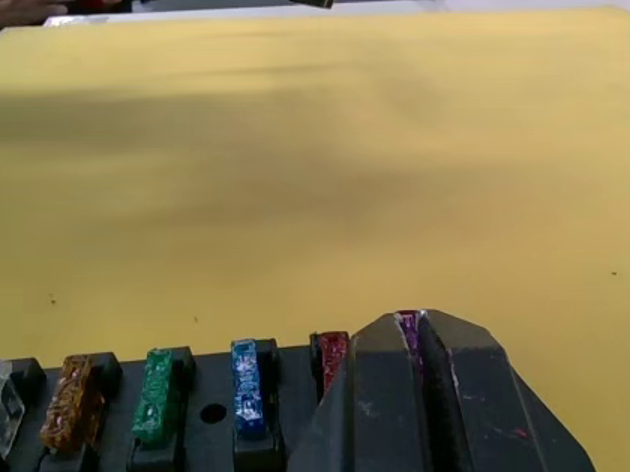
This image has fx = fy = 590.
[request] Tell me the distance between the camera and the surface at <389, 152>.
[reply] 255 millimeters
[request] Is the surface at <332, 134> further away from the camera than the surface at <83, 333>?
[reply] Yep
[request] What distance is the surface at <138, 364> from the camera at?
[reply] 129 millimeters
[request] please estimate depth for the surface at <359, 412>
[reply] 67 millimeters
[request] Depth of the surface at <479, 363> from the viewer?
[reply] 72 millimeters
